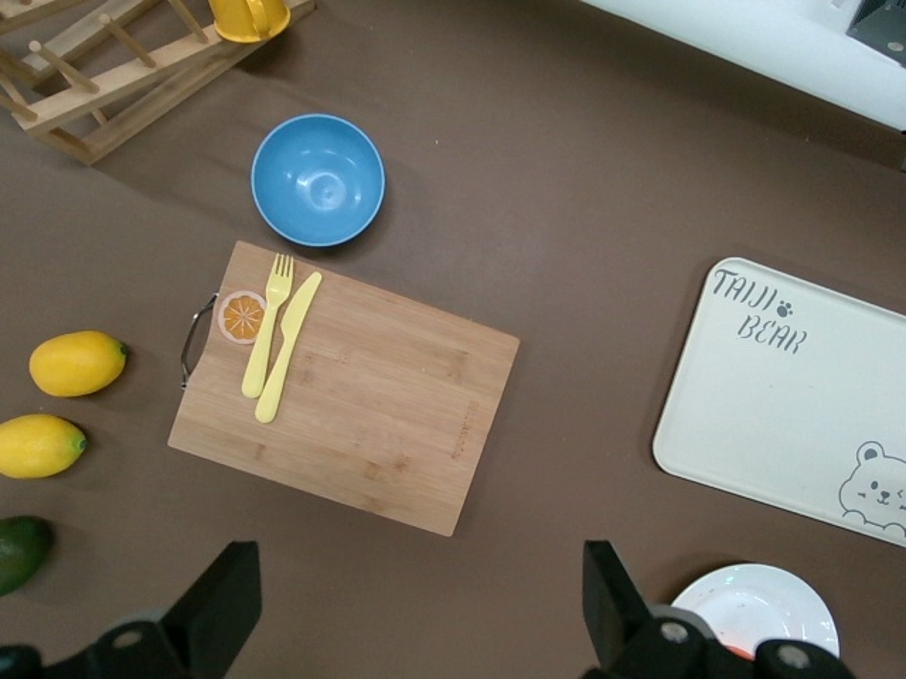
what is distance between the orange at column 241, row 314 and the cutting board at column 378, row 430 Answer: Around 19.5 cm.
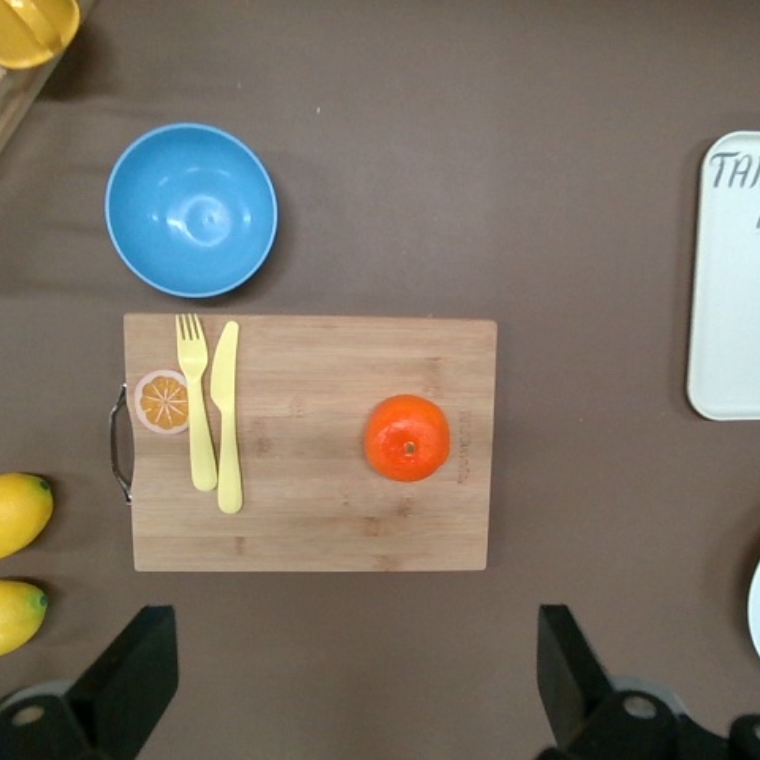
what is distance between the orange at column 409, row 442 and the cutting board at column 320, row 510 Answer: Around 12.2 cm.
